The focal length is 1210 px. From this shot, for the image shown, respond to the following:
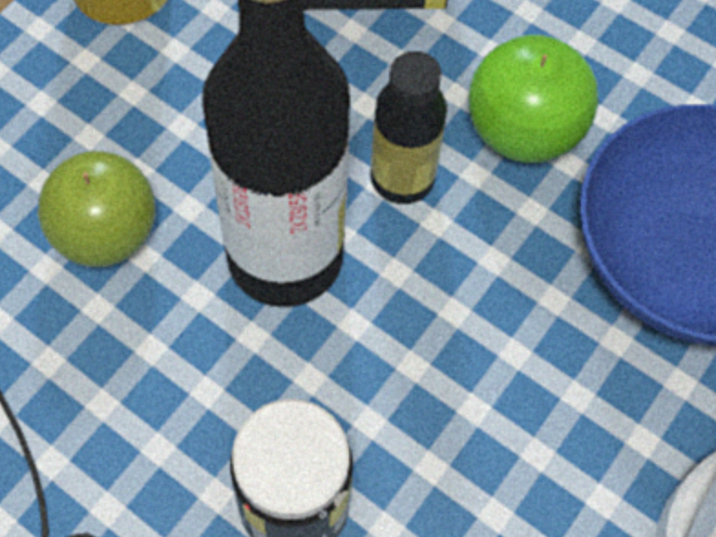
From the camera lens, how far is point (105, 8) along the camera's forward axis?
32.70 inches

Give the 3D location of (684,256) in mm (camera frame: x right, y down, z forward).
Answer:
(207, -8, 785)

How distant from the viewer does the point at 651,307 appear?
762 mm

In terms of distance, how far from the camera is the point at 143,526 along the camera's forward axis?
707mm

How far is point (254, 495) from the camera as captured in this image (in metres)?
0.613

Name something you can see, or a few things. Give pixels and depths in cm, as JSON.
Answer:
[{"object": "bowl", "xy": [715, 225], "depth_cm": 79.5}]

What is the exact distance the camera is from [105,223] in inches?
28.42

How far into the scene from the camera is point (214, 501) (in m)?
0.714

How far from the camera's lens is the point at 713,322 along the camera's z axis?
761mm

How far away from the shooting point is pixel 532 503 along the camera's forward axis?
720 mm
